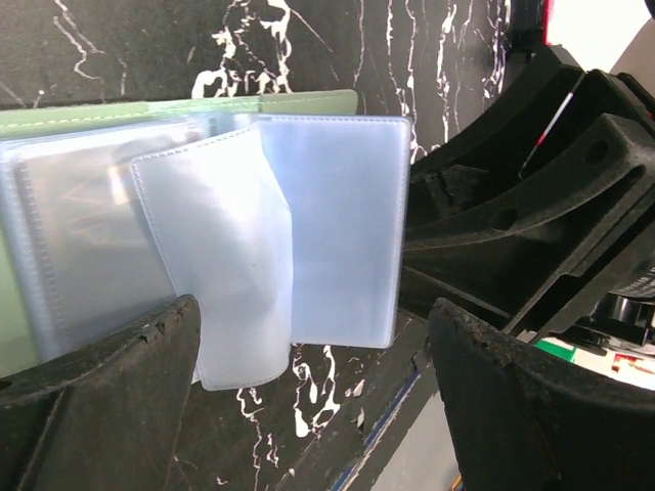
[request] Would you say the card holder seen at (214, 205) is left or right of the gripper?
[reply] left
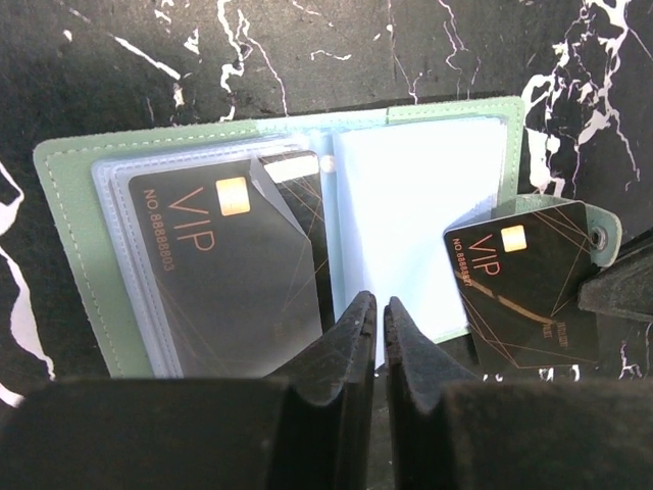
[request] Would you say the card seen at (520, 259) is left or right of the gripper?
[reply] right
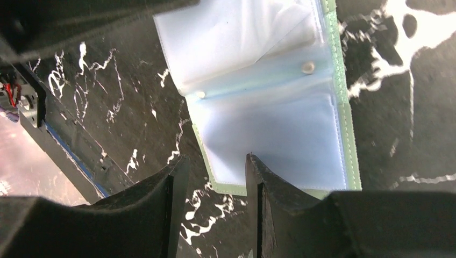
[request] Would you say the card holder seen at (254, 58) is left or right of the gripper?
[reply] right
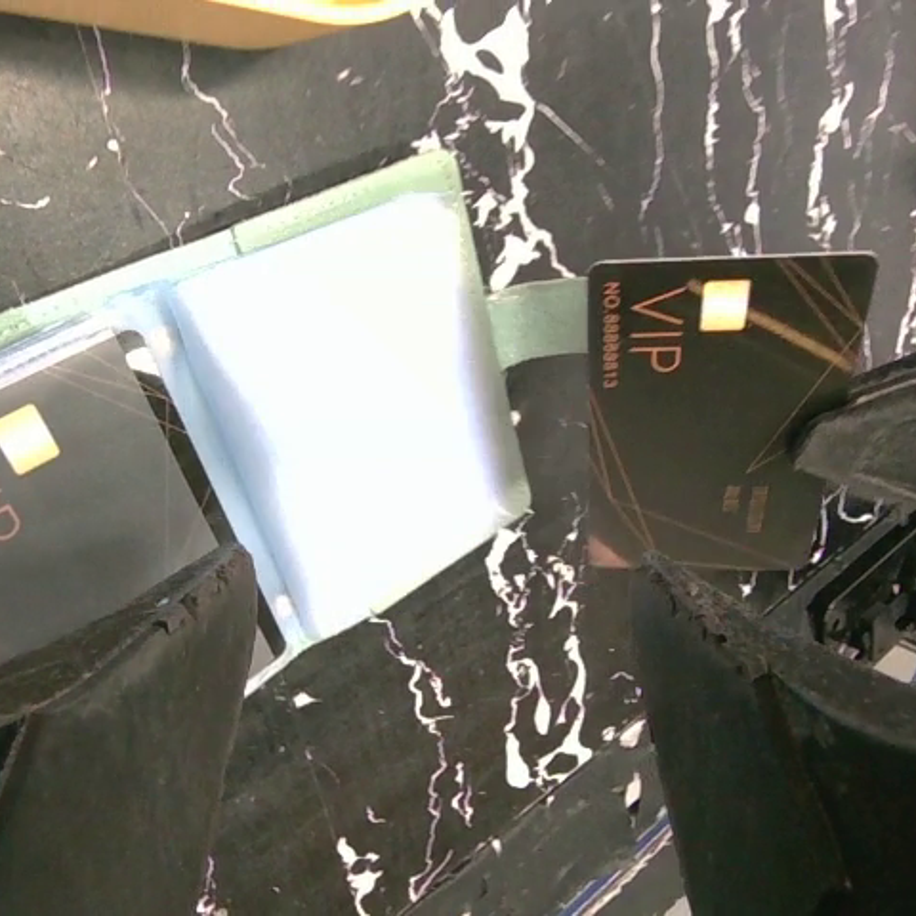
[request] Would you say the black credit card seen at (31, 497) is left or right of the gripper?
[reply] left
